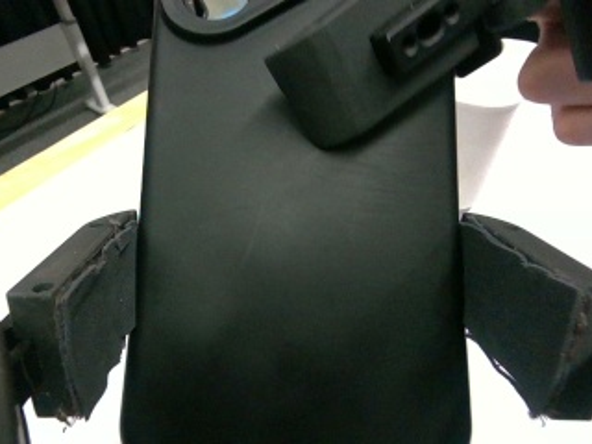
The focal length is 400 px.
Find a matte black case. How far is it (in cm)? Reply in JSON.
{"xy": [298, 346], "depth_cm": 8.0}
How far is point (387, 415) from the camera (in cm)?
8.0
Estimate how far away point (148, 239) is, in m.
0.09
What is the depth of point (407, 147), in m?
0.08
